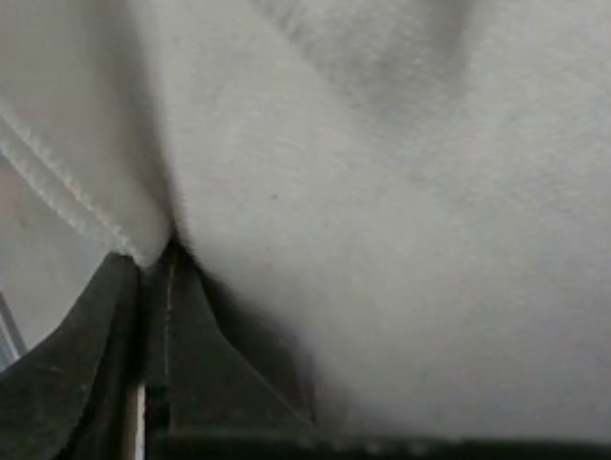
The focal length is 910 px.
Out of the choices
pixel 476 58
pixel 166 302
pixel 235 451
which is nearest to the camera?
pixel 235 451

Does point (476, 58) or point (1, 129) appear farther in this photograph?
point (1, 129)

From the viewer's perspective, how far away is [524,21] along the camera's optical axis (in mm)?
72

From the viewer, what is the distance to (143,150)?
0.419 feet

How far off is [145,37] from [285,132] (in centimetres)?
3.0

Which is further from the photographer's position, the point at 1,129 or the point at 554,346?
the point at 1,129

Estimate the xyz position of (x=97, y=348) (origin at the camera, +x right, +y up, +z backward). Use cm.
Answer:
(-2.3, -1.3, -9.8)

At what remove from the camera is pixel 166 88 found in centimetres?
11.9

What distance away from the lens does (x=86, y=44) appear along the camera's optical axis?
122mm

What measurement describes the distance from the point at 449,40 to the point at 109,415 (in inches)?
1.78

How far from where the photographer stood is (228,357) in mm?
98

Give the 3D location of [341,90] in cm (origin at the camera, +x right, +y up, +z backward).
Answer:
(0.3, 1.3, -8.7)

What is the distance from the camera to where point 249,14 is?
0.320 ft

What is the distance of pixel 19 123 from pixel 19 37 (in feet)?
0.04

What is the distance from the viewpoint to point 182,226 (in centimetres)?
13.2

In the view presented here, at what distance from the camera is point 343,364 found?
11.2 cm

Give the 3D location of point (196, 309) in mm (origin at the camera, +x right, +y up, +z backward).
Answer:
(-14, -10, -113)

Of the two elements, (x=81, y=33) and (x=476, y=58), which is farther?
(x=81, y=33)

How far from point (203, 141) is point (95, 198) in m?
0.02

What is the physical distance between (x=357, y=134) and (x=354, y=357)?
0.03 meters

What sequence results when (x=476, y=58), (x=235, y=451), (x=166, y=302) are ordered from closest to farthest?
(x=235, y=451), (x=476, y=58), (x=166, y=302)

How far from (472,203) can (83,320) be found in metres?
0.05

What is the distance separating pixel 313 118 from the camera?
0.10 meters
